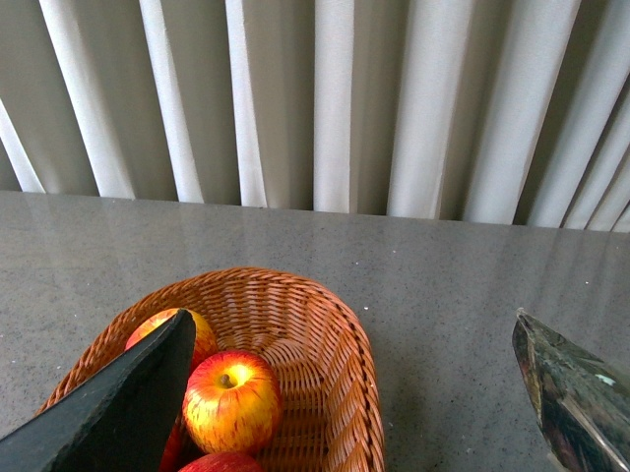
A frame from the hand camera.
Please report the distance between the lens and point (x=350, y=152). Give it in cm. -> 60.8
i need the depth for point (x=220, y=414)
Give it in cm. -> 25.7
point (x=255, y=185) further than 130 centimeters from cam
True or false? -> False
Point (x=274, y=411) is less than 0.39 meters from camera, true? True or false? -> True
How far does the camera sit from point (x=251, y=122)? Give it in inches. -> 23.1
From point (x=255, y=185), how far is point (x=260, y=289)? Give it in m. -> 0.295
